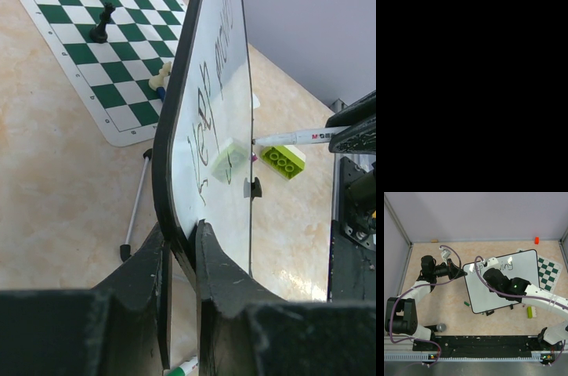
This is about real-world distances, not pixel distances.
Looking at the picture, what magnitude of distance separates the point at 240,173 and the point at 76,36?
1.054 ft

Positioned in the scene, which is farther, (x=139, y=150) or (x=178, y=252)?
(x=139, y=150)

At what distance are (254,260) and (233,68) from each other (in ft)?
0.805

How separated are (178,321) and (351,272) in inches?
12.16

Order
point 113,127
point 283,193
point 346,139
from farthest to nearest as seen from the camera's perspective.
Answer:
point 283,193, point 113,127, point 346,139

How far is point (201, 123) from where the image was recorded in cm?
16.0

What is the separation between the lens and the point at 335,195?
602mm

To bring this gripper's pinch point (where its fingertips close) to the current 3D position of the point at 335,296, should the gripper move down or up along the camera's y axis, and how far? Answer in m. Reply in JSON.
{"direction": "down", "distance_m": 0.131}

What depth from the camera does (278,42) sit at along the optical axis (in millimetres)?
765

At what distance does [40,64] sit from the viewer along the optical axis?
40.6cm

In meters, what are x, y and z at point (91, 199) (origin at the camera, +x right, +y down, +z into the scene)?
(-0.101, 0.012, 0.352)

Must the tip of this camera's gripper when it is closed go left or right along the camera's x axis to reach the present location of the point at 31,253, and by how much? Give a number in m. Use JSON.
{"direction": "left", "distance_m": 0.136}

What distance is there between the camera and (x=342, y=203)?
585mm

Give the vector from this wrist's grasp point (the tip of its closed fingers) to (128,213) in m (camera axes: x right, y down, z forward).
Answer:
(-0.062, 0.008, 0.219)

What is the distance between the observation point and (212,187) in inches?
7.03

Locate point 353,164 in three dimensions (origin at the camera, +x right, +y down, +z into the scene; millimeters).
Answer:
(329, -46, 675)

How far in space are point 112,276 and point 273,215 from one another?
16.84 inches

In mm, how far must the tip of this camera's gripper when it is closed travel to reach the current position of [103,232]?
211

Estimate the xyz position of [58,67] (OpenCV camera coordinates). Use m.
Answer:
(-0.162, -0.150, 0.418)

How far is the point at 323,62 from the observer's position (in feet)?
2.516

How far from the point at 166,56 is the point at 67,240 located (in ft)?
1.173

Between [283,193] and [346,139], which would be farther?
[283,193]

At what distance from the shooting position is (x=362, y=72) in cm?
76.0

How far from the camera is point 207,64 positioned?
0.180m

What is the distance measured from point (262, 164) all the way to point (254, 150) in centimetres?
2.7

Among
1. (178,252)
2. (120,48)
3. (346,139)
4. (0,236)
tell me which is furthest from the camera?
(120,48)

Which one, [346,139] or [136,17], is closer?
[346,139]
